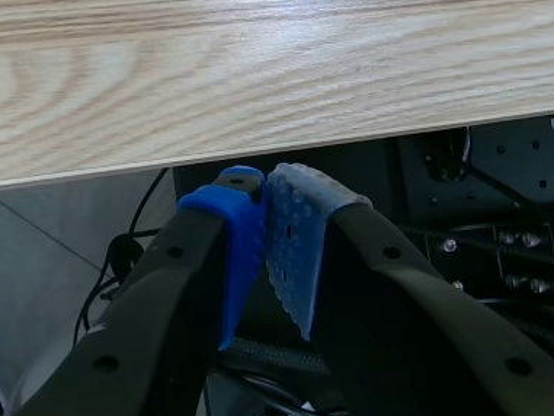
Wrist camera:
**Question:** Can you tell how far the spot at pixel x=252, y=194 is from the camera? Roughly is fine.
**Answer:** 12 cm

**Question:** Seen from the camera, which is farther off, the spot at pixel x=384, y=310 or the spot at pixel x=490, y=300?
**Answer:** the spot at pixel x=490, y=300

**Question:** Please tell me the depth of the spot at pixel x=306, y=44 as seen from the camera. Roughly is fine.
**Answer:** 17 cm

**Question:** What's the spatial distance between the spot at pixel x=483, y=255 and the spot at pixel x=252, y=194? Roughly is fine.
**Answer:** 33 cm

